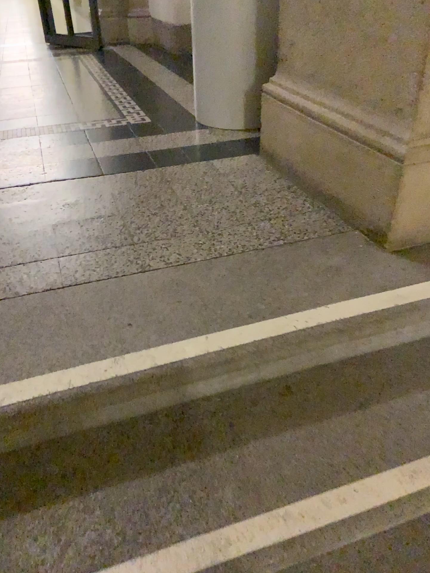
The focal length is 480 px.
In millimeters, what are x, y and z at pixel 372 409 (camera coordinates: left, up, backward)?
(-333, -262, -1016)

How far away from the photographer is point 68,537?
2.64ft

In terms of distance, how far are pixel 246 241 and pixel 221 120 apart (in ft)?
3.38

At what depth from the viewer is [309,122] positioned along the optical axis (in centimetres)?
147

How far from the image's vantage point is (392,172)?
3.77ft

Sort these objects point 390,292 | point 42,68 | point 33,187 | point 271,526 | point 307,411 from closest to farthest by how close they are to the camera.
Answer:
point 271,526
point 307,411
point 390,292
point 33,187
point 42,68

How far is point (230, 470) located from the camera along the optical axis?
903 mm

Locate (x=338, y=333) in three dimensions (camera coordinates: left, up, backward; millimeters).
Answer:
(-265, -101, -1024)

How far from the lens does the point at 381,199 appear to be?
1205mm

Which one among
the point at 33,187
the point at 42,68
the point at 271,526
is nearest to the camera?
the point at 271,526

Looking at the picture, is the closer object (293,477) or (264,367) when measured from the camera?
(293,477)

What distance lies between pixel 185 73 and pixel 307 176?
8.36 feet

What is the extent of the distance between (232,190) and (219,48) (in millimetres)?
773

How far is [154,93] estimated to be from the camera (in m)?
2.99

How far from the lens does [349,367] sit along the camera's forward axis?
1.12 m

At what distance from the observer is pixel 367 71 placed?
1.22 m

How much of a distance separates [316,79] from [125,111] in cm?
144

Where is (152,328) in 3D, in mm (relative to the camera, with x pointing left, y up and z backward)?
(134, -90, -1015)

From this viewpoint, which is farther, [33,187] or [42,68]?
[42,68]

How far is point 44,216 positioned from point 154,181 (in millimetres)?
421

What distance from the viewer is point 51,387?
0.88 meters

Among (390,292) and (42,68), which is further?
(42,68)

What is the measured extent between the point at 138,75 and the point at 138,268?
286 centimetres
